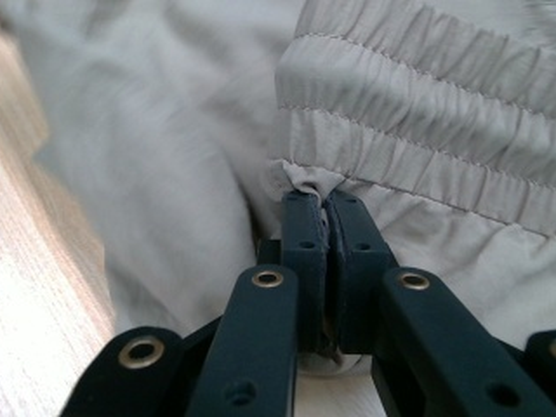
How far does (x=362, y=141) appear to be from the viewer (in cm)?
14.4

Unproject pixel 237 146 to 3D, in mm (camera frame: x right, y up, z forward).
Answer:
(-18, 28, 170)

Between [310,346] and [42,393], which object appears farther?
[42,393]

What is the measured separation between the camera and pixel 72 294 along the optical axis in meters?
0.140

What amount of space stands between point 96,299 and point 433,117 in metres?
0.145

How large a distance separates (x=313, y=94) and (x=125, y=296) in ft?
0.313

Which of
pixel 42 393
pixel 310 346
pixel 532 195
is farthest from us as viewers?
pixel 532 195

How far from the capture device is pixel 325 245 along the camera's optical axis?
8.7cm

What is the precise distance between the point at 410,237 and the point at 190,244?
0.305 ft

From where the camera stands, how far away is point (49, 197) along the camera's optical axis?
6.22 inches

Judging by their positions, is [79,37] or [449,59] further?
[79,37]

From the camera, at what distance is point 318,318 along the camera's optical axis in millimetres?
82

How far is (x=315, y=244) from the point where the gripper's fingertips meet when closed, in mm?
29

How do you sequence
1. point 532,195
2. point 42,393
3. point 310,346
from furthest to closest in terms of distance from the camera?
1. point 532,195
2. point 42,393
3. point 310,346

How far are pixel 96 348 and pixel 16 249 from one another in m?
0.051

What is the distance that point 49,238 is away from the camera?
0.149 meters

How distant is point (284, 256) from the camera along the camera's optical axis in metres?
0.081

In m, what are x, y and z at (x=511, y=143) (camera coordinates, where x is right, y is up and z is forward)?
(0.098, 0.027, 0.156)

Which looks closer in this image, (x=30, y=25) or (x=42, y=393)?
(x=42, y=393)

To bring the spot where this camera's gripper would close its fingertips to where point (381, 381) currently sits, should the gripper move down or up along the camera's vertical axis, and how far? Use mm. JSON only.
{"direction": "down", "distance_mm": 28}

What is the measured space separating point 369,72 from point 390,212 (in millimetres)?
59

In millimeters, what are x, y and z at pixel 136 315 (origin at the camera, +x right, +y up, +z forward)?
(-47, -35, 126)

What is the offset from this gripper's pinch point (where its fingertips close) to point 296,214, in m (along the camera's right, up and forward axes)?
(-0.007, 0.005, -0.014)

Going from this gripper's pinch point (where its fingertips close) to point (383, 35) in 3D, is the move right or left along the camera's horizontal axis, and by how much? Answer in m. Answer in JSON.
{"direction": "right", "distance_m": 0.027}

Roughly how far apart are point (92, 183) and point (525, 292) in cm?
19.0

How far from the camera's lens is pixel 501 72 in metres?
0.147

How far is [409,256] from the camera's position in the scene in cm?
15.7
